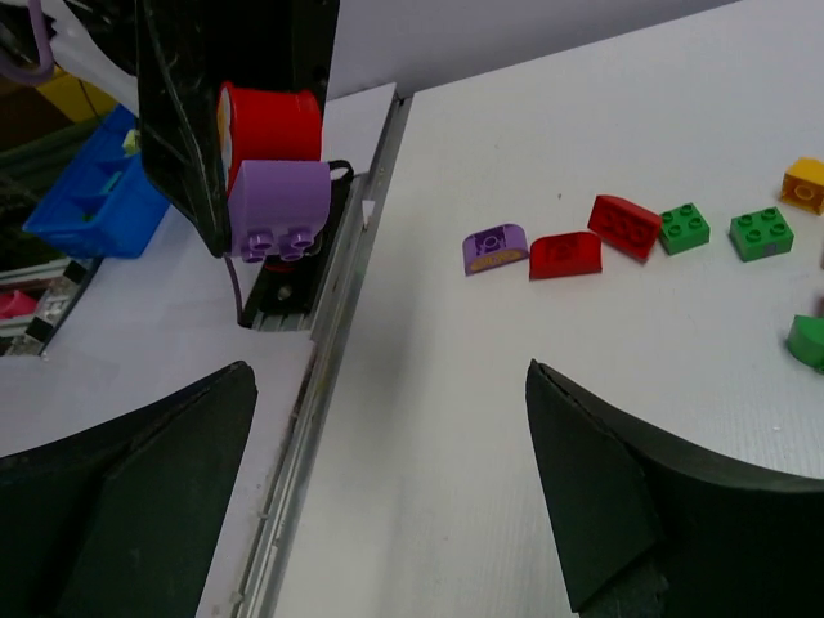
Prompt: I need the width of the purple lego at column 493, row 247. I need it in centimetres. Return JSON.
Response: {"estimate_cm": 3.9}

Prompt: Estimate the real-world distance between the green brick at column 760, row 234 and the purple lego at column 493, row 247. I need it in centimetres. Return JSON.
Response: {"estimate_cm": 21.0}

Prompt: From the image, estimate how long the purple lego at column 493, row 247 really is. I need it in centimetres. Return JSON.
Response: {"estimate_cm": 6.1}

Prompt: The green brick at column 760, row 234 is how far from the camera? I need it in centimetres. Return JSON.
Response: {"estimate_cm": 37.2}

